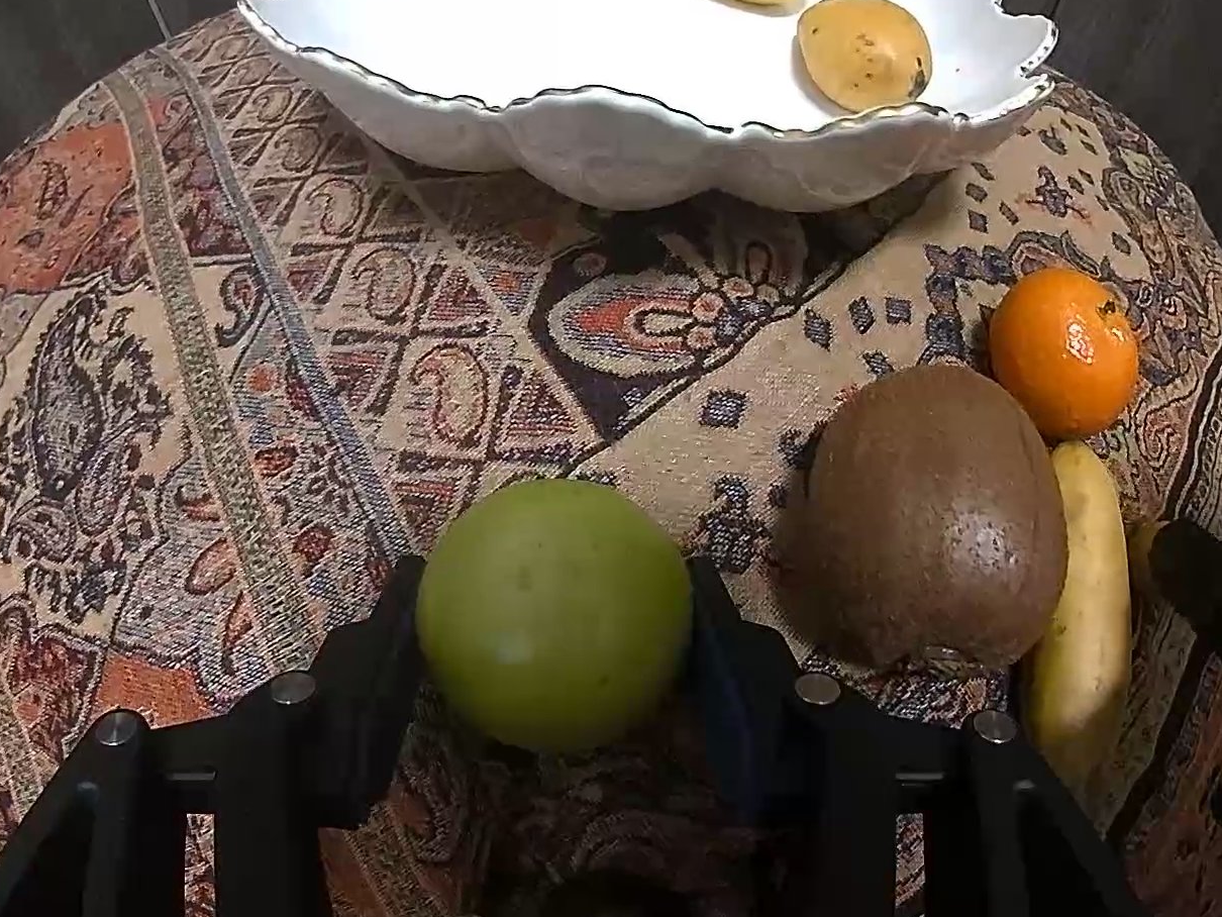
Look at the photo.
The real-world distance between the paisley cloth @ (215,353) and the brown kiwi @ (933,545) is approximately 178 millimeters.
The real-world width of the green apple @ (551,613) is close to 45 millimeters.
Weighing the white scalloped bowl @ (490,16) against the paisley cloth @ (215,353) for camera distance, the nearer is the paisley cloth.
